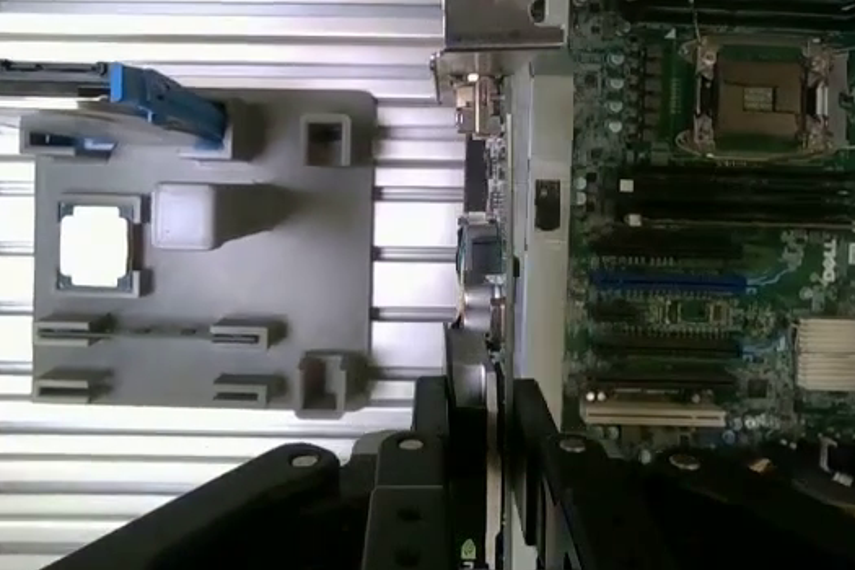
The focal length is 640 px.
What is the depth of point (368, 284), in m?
0.41
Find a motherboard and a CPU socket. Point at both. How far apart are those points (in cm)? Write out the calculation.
Motherboard: pixel (761, 184), depth ≈ 39.2 cm
CPU socket: pixel (767, 90), depth ≈ 39.2 cm
Difference across the image ≈ 5.8 cm
Depth difference = 39.2 - 39.2 = 0.0 cm
Straight-line distance = sqrt(difference across the image^2 + depth difference^2) = sqrt(5.8^2 + 0.0^2) = 5.8 cm
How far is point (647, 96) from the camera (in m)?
0.39
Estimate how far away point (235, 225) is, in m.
0.31
